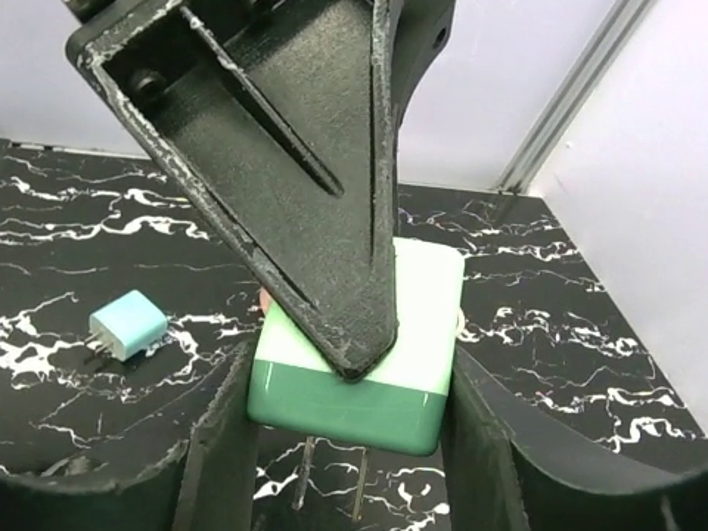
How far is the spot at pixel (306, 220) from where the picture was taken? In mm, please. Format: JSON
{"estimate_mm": 115}
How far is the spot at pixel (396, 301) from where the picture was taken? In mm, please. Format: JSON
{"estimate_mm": 115}
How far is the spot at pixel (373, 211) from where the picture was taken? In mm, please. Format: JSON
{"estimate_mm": 116}
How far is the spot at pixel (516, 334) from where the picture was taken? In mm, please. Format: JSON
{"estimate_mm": 639}
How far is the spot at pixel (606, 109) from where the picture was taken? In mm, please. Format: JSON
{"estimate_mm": 768}
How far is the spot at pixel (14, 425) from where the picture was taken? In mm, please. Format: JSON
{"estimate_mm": 391}
